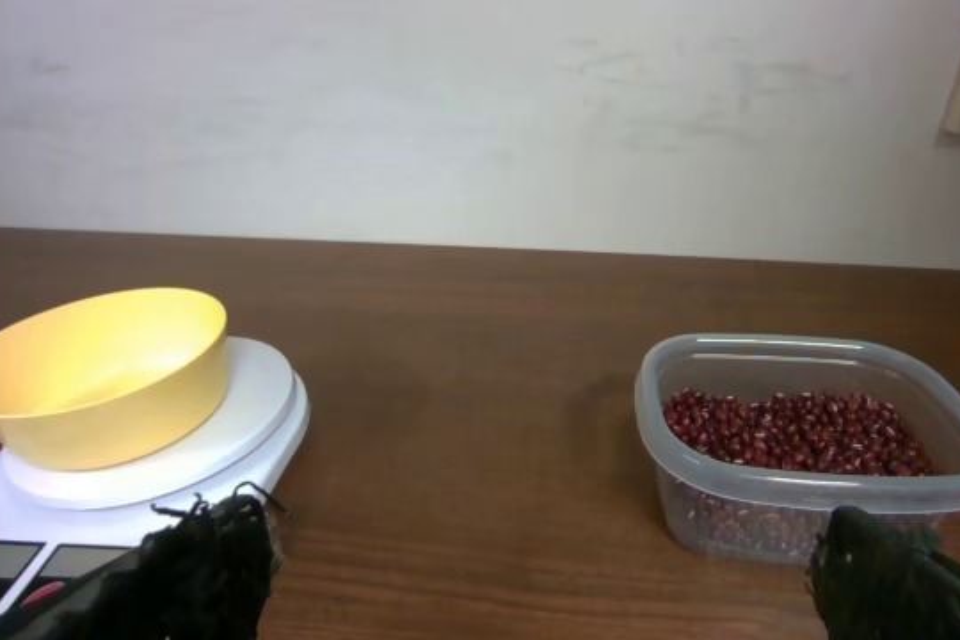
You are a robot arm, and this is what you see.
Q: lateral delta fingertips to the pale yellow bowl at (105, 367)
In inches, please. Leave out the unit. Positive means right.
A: -10.4
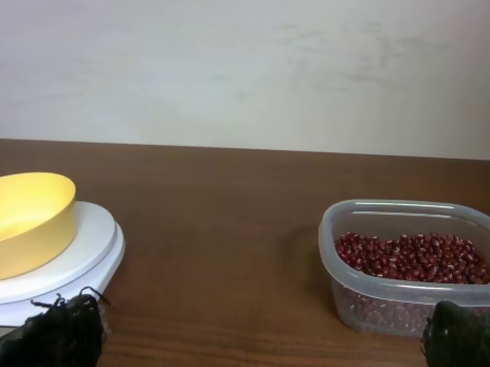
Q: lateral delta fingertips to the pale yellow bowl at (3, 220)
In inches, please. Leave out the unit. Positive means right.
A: -10.4
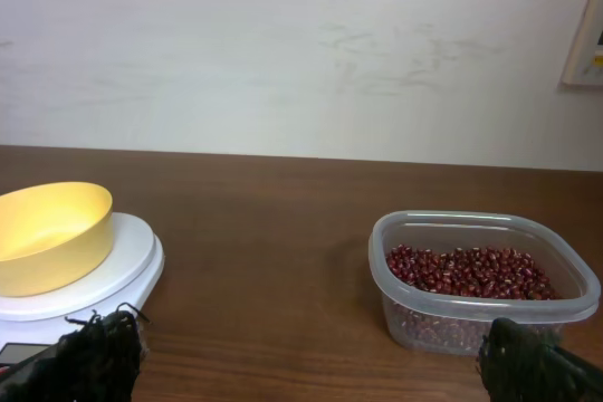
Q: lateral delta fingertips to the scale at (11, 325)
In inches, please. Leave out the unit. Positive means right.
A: -9.1
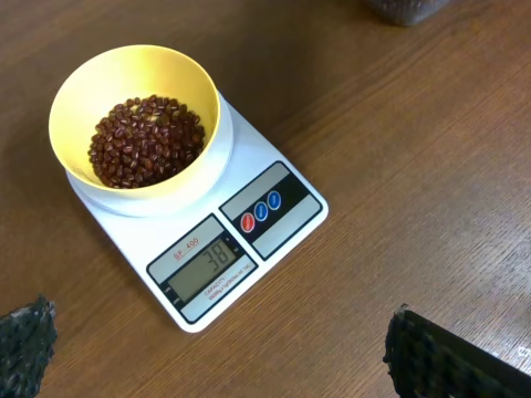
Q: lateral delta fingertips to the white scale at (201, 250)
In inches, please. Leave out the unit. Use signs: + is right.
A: -0.7
